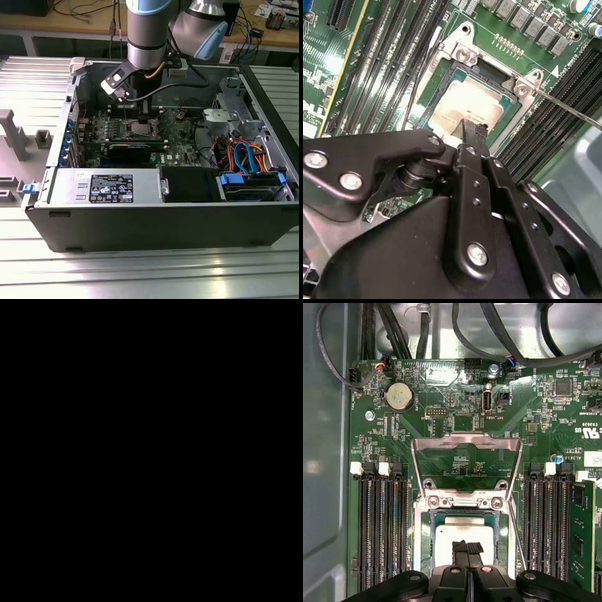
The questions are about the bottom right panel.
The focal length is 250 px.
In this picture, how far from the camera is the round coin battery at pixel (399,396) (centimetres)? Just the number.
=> 18.4
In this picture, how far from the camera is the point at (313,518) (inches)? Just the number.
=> 5.9
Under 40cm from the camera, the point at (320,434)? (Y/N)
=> Y
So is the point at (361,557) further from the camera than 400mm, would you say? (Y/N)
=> N
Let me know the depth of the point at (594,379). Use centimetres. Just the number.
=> 18.3
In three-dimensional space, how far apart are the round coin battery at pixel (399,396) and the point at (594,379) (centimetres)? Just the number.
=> 14.6
